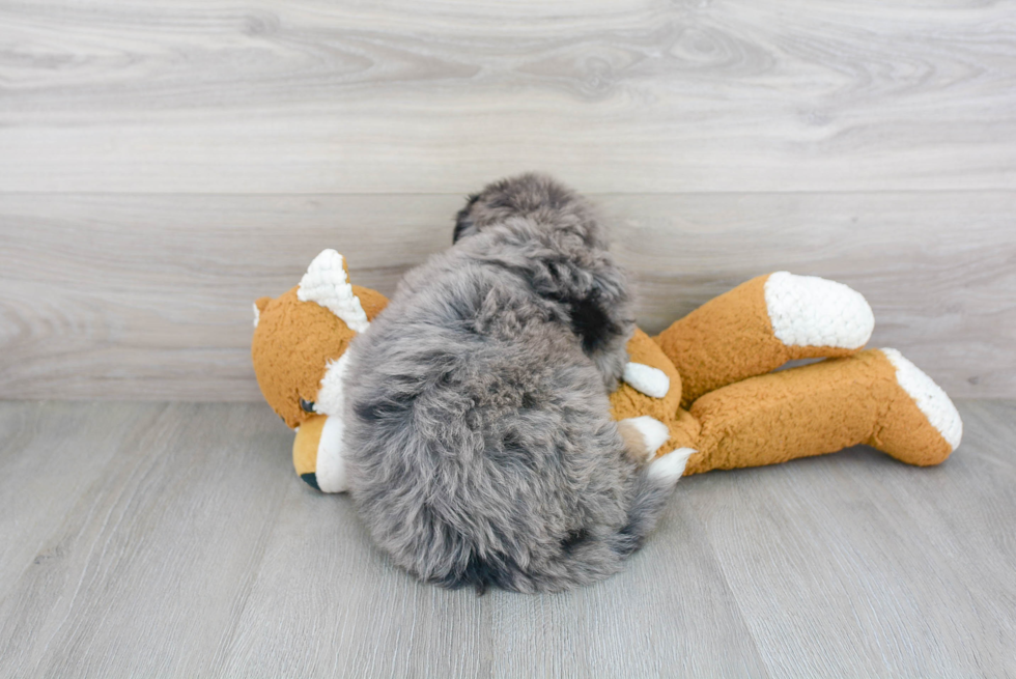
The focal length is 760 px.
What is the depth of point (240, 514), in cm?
51.6
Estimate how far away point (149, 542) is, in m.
0.49
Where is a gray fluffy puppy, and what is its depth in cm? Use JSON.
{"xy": [503, 404], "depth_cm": 42.7}
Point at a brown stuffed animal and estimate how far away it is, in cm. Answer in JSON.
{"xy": [661, 379], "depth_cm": 51.7}
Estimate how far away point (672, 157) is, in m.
0.57
